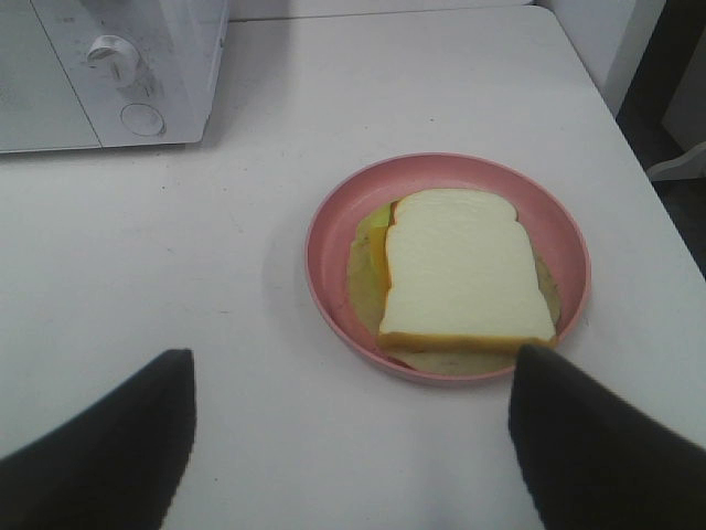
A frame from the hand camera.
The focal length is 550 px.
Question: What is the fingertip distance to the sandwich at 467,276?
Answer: about 25.9 cm

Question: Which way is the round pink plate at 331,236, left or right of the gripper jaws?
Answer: left

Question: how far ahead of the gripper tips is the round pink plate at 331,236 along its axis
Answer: about 31.6 cm

